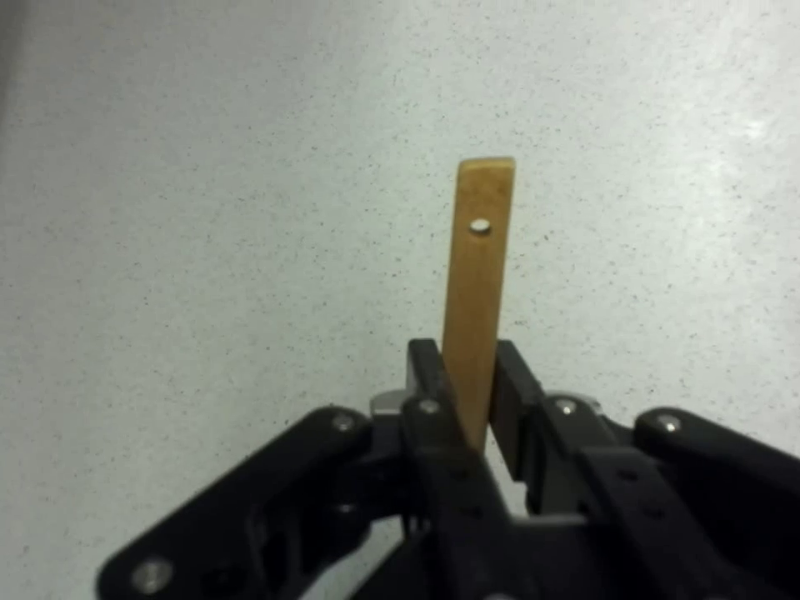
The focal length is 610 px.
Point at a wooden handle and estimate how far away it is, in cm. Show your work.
Position in the image: (482, 194)
Edges: (447, 300), (499, 305)
Span in the image = √((499 - 447)² + (305 - 300)²) = 52 px
True span ≈ 1.2 cm
Depth = focal length · true span / span in the image = 610 · 1.2 / 52 = 14.1 cm
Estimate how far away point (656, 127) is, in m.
0.335
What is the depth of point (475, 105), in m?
0.374
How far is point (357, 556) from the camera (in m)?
0.323
